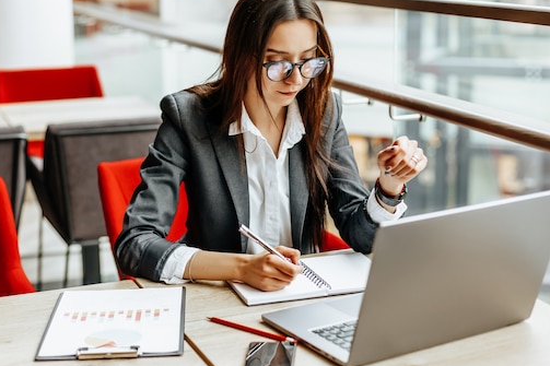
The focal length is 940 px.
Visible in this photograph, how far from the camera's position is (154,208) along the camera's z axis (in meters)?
2.14

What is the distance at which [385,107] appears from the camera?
342 centimetres

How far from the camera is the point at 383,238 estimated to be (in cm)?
138

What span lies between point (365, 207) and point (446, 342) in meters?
0.64

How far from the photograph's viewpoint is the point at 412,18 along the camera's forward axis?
34.1 feet

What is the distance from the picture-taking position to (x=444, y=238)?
1451 mm

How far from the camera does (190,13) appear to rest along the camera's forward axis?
5.98m

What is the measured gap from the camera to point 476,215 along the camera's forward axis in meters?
1.46

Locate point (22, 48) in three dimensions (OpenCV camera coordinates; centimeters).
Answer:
(-151, -80, 561)

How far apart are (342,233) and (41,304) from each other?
2.55 feet

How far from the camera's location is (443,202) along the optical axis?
1398cm

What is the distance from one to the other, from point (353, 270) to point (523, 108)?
12.2m

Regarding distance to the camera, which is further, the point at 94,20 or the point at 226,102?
the point at 94,20

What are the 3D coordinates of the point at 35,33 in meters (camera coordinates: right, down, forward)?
(-1.43, -0.90, 5.63)

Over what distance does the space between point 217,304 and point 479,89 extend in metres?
12.4

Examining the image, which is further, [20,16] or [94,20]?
[94,20]

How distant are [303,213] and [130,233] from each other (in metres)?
0.45

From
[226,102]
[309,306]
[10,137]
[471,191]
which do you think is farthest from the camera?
[471,191]

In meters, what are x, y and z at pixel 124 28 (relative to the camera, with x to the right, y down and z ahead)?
(-1.14, -1.16, 7.10)

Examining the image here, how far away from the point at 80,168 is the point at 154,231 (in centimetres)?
152

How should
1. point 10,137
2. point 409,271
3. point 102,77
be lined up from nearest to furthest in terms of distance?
point 409,271, point 10,137, point 102,77

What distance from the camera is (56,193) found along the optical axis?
3.70 meters

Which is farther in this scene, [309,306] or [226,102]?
[226,102]
